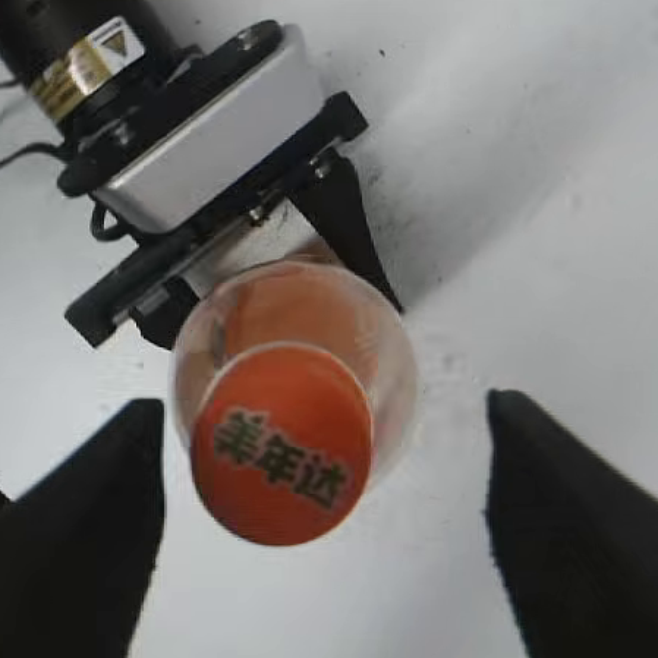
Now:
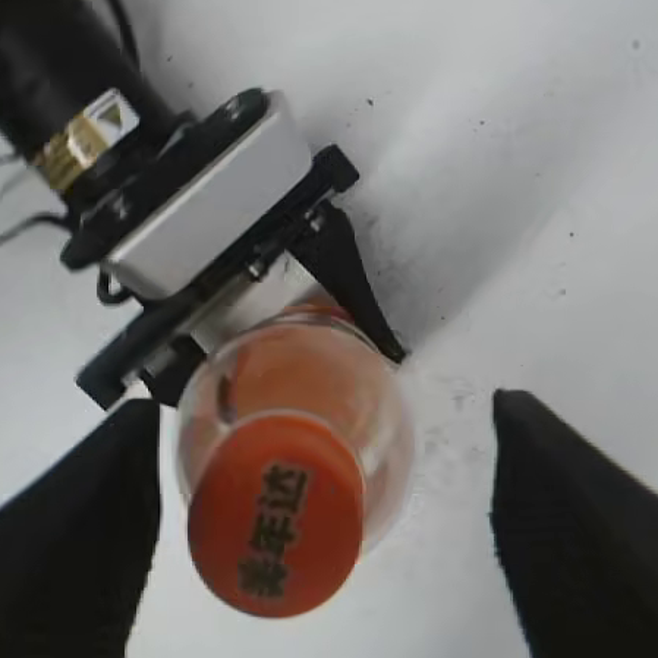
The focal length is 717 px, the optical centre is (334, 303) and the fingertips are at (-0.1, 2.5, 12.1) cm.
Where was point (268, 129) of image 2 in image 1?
[281, 64]
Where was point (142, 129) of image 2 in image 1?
[147, 60]
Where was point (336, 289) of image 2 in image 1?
[335, 241]
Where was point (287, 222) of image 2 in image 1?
[292, 166]
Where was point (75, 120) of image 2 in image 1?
[78, 46]
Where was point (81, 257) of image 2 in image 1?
[78, 183]
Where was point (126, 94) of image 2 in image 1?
[132, 23]
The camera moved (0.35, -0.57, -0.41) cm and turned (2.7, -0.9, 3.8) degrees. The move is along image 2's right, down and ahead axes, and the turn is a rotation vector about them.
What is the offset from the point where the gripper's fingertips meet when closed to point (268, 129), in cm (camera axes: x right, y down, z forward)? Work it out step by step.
In image 1: (281, 64)
Lens distortion: small
Without the rotation = (281, 64) rotated by (-2.7, 0.9, -3.8) degrees = (279, 105)
Shift in y = 105 − 129 = -24 px
Pixels from centre = 105 − 303 = -198 px
Depth = (focal length × move down − pixels from centre × move ahead) / shift = (717 × (-0.57) − (-198) × (-0.41)) / (-24) = (-408.69 − 81.18) / (-24) = -489.87 / (-24) = 20.4 cm
Right of the camera = (x − centre x) × depth / focal length = (268 − 334) × 20.4 / 717 = -1.9 cm
Down from the camera = (y − centre y) × depth / focal length = (129 − 303) × 20.4 / 717 = -5.0 cm
From the fingertips = (right, down, depth) − fingertips = (-1.9, -5.0, 20.4) − (-0.1, 2.5, 12.1) = (-1.8, -7.5, 8.3) cm
Between the fingers? no
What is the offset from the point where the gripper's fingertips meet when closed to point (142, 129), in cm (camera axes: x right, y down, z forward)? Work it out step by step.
In image 1: (147, 60)
Lens distortion: small
Without the rotation = (147, 60) rotated by (-2.7, 0.9, -3.8) degrees = (147, 110)
Shift in y = 110 − 129 = -19 px
Pixels from centre = 110 − 303 = -193 px
Depth = (focal length × move down − pixels from centre × move ahead) / shift = (717 × (-0.57) − (-193) × (-0.41)) / (-19) = (-408.69 − 79.13) / (-19) = -487.82 / (-19) = 25.7 cm
Right of the camera = (x − centre x) × depth / focal length = (142 − 334) × 25.7 / 717 = -6.9 cm
Down from the camera = (y − centre y) × depth / focal length = (129 − 303) × 25.7 / 717 = -6.2 cm
From the fingertips = (right, down, depth) − fingertips = (-6.9, -6.2, 25.7) − (-0.1, 2.5, 12.1) = (-6.8, -8.7, 13.6) cm
Between the fingers? no
